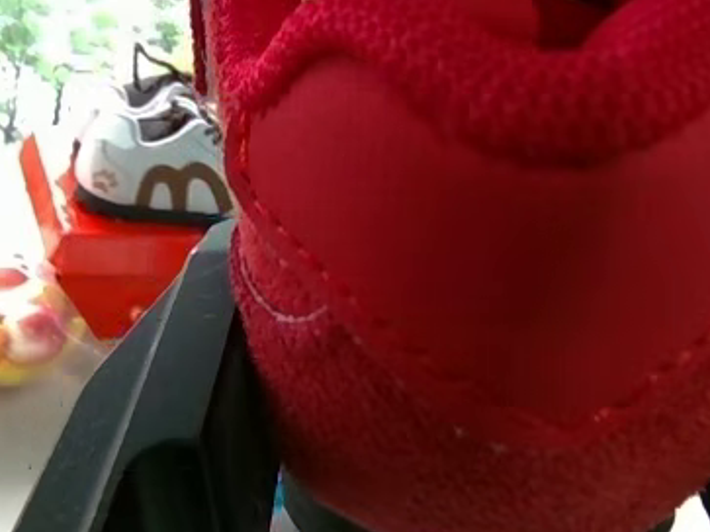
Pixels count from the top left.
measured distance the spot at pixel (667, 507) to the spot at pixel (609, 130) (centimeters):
3.7
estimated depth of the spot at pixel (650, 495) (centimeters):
6.6
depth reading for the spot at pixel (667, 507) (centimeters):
6.9
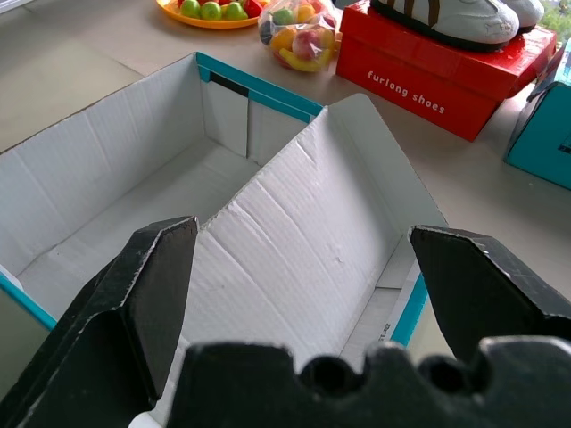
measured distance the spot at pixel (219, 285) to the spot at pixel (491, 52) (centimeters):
38.2
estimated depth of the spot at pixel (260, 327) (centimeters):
19.9
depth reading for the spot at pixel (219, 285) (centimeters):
18.5
